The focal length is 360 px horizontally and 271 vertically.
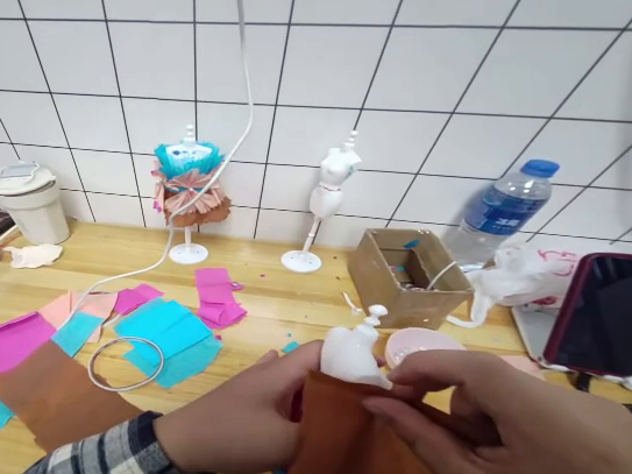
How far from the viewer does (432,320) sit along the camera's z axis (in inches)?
19.53

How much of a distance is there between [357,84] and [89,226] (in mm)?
492

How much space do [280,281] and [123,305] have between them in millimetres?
234

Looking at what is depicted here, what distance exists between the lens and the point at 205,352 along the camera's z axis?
1.334 ft

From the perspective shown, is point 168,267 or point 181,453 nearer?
point 181,453

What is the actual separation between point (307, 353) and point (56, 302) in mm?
375

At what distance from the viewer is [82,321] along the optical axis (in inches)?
15.53

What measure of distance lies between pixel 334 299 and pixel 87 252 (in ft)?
1.31

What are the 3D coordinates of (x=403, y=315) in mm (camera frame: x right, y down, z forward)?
(98, 125, 475)

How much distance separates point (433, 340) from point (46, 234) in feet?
1.89

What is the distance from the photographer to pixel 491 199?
54.1 centimetres

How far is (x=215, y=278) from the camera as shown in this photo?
0.53 m

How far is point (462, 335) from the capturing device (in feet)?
1.76

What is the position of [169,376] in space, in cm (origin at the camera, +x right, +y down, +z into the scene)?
(-15.9, 20.6, 36.7)

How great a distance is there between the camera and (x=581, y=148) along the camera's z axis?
53.4 centimetres

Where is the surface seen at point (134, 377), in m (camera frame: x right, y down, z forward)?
(-0.196, 0.207, 0.353)

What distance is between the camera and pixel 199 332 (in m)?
0.43

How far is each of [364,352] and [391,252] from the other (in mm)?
421

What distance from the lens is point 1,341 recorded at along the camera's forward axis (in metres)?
0.34
